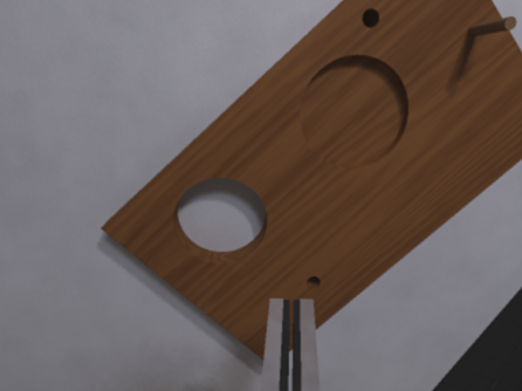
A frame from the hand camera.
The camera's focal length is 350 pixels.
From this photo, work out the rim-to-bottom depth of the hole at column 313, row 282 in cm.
0.8 centimetres
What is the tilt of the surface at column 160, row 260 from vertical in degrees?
90 deg
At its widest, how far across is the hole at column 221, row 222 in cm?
4.1 centimetres
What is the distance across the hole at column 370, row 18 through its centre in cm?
0.7 centimetres
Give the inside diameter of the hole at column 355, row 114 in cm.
4.8 centimetres
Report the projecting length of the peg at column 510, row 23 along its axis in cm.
2.1 centimetres
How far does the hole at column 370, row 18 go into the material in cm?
1.0 centimetres
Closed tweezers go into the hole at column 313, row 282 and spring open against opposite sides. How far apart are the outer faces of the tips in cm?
0.7 centimetres
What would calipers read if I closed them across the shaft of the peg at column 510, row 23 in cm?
0.5 centimetres
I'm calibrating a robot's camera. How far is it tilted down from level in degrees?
71 deg
